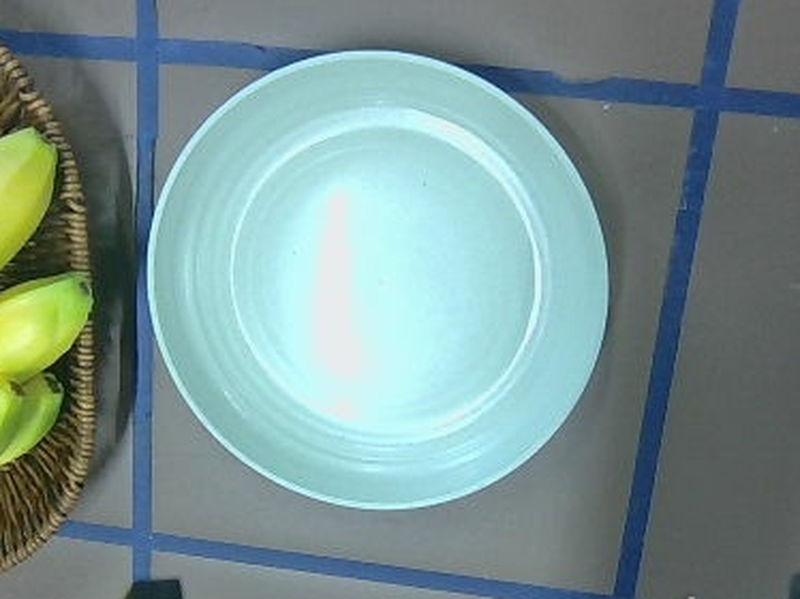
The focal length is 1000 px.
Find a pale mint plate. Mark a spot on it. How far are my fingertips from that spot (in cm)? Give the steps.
Where the fingertips would meet: at (483, 597), depth ≈ 15.9 cm
Pale mint plate: at (379, 283), depth ≈ 43.8 cm
Ahead = object depth - fingertip depth = 43.8 - 15.9 = 27.9 cm
Right of the fingertips ≈ -2.6 cm
Down from the fingertips ≈ -7.0 cm
Total distance = √(ahead² + right² + down²) = √(27.9² + (-2.6)² + (-7.0)²) = 28.9 cm
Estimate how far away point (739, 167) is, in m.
0.414
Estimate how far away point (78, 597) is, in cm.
51.2
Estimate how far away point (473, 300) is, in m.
0.435
